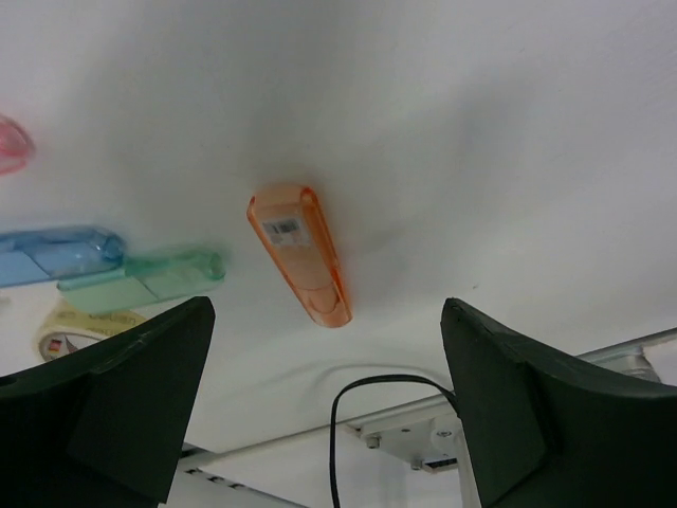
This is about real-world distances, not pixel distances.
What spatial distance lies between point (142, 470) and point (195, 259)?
10.4 cm

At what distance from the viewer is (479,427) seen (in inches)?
4.34

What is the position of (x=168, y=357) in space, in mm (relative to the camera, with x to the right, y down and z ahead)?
(-48, 27, 114)

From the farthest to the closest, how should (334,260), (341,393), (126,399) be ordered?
(341,393)
(334,260)
(126,399)

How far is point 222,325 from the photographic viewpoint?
23.1cm

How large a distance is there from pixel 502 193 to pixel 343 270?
0.247 feet

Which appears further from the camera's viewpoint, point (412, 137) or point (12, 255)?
point (12, 255)

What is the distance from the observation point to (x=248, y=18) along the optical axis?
0.371 feet

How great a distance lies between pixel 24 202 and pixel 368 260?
147mm

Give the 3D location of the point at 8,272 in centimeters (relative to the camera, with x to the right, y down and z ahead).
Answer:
(-14.8, 0.6, 18.2)

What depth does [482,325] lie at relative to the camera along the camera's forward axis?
111 mm

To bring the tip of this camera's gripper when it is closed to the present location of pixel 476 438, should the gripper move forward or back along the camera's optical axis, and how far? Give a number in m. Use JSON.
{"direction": "back", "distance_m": 0.037}

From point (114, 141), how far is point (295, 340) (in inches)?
5.46

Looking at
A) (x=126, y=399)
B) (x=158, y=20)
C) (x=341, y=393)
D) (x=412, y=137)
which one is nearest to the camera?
(x=126, y=399)

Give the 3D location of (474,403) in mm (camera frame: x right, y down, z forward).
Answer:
(37, 40, 114)

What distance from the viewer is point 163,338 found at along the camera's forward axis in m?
0.110

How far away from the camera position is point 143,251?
0.617 ft

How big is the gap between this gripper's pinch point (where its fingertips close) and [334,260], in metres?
0.030

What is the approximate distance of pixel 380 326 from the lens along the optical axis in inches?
8.73

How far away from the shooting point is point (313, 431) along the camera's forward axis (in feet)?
1.122

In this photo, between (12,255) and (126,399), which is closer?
(126,399)

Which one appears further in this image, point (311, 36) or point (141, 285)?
point (141, 285)

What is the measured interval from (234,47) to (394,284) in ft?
0.390

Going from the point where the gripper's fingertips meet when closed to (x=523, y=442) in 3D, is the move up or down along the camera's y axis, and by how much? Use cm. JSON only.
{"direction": "down", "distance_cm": 2.1}

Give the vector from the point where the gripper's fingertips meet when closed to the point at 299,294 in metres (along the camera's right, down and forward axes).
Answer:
(-0.013, -0.001, 0.036)

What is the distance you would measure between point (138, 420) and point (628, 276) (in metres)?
0.197

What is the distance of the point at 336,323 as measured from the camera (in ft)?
0.663
